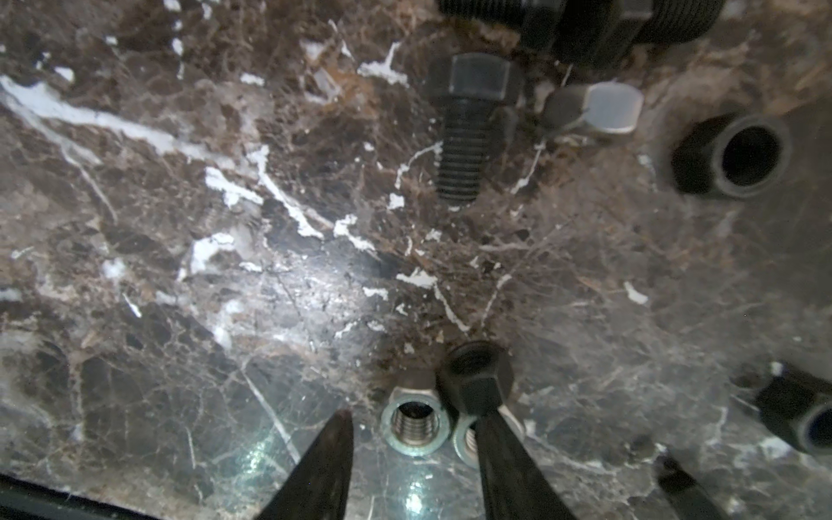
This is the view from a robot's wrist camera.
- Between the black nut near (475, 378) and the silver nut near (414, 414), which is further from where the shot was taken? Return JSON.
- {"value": "silver nut"}
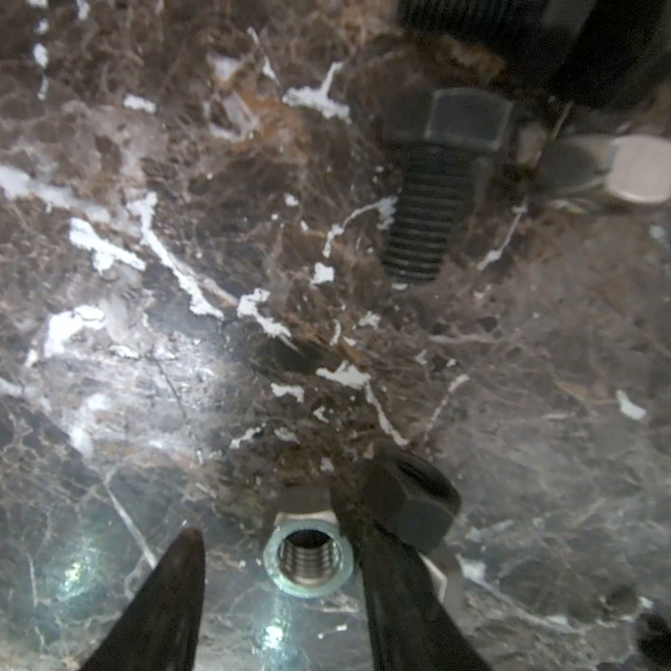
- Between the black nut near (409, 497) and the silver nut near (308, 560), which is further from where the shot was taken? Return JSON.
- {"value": "silver nut"}
